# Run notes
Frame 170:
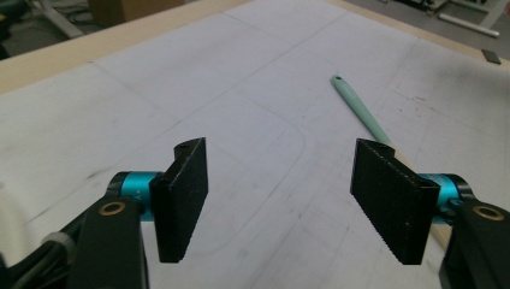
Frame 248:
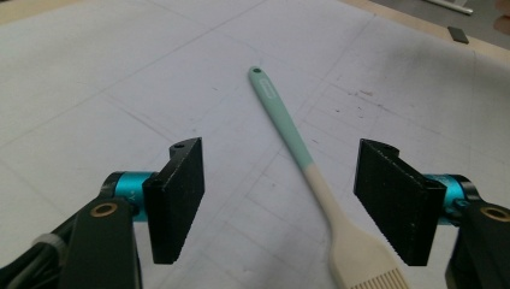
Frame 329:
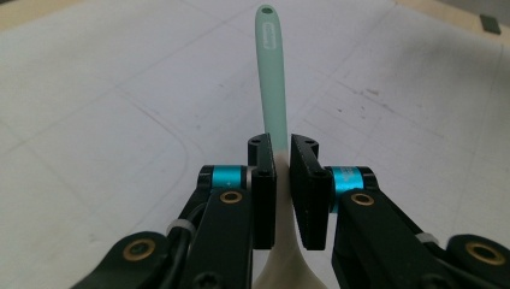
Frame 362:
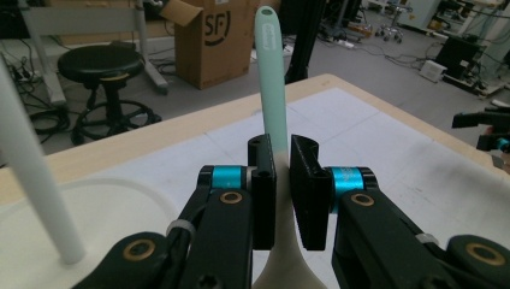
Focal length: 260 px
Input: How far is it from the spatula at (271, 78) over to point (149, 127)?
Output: Straight-line distance, the spatula at (271, 78) to point (149, 127): 38.6 centimeters.
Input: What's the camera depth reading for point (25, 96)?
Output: The z-distance from the camera to point (25, 96) is 146.3 centimeters.
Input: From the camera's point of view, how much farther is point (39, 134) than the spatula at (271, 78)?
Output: Subtracting the depth of the spatula at (271, 78) from that of point (39, 134) gives 115.0 centimeters.
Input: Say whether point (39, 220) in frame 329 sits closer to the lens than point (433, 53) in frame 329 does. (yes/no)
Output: yes
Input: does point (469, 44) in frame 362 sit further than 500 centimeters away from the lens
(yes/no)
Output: no
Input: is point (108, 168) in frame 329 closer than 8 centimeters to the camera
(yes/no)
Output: no
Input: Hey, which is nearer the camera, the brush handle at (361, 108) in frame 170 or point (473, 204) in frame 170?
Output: Looking at the brush handle at (361, 108) in frame 170 and point (473, 204) in frame 170, the camera sits closer to point (473, 204) in frame 170.
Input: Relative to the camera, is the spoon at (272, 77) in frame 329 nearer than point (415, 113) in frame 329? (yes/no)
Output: yes
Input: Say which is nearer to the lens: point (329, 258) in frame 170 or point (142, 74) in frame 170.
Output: Between point (329, 258) in frame 170 and point (142, 74) in frame 170, the one that comes first in depth is point (329, 258) in frame 170.
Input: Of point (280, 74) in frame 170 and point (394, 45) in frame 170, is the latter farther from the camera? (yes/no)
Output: yes
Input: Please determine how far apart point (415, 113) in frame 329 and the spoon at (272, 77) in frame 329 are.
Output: Point (415, 113) in frame 329 and the spoon at (272, 77) in frame 329 sit about 15.7 centimeters from each other.
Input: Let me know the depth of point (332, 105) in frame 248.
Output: Point (332, 105) in frame 248 appears at a camera distance of 21.5 centimeters.
